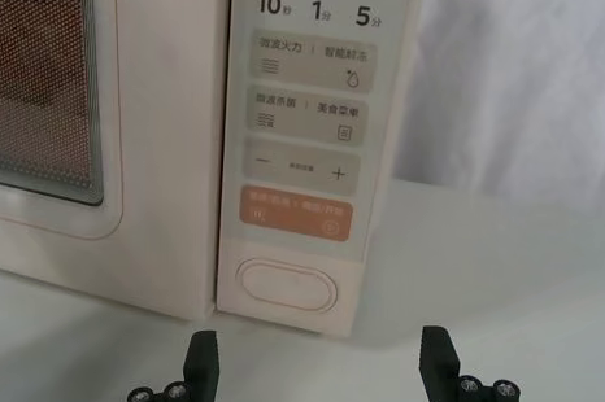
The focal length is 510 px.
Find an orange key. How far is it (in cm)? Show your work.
Location: (296, 212)
Edges: (240, 202), (351, 223)
Apparent size = √((351 − 240)² + (223 − 202)²) = 113 px
Actual size ≈ 5.9 cm
Depth = focal length × actual size ÷ apparent size = 510 × 5.9 ÷ 113 = 26.6 cm
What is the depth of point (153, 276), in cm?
30.4
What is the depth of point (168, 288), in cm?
30.5
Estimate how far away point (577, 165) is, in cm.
58.4
